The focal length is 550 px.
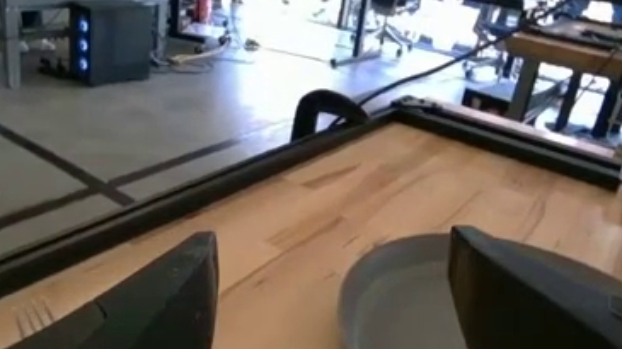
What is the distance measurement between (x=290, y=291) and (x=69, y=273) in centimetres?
16.1

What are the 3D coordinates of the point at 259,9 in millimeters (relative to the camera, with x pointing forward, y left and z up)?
(5077, 480, 1539)

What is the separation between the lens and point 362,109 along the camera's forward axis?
73.8 centimetres

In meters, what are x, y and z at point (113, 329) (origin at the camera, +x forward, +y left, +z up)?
(0.065, 0.024, -0.018)

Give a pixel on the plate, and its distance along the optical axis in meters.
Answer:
[428,331], 0.392 meters

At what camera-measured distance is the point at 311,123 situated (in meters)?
0.769

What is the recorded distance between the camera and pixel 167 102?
11.118ft

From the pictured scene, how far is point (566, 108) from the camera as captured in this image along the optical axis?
109.48 inches

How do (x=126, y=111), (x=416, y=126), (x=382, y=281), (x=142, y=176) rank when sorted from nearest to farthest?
(x=382, y=281) < (x=416, y=126) < (x=142, y=176) < (x=126, y=111)

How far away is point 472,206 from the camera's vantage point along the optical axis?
1.970ft

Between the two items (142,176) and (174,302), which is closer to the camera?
(174,302)

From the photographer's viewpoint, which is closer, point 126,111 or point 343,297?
point 343,297

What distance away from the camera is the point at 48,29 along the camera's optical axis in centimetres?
338.3

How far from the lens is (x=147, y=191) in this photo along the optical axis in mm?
2342

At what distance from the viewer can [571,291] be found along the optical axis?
7.8 centimetres

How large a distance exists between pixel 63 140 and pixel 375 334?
2.659 m

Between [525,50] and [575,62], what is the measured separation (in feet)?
0.505

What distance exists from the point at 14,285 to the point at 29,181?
7.128 feet
